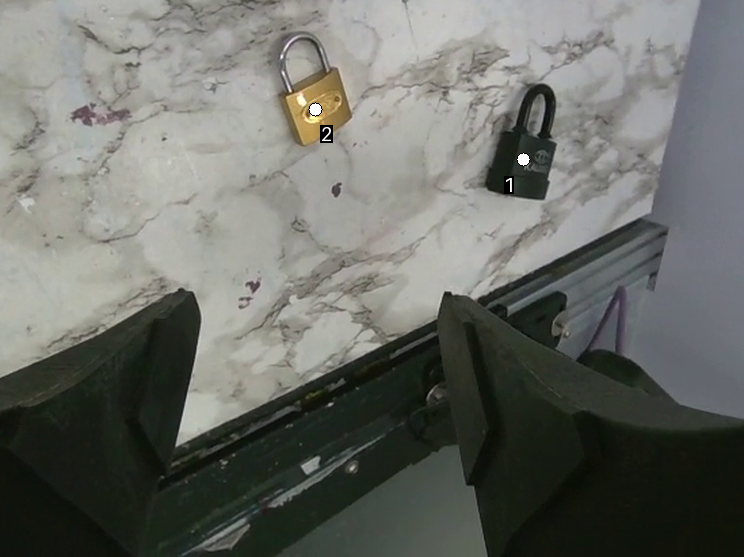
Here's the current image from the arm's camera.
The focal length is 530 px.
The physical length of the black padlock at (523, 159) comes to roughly 88 mm.
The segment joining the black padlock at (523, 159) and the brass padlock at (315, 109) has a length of 189 mm.
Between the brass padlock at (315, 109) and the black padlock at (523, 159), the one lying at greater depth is the black padlock.
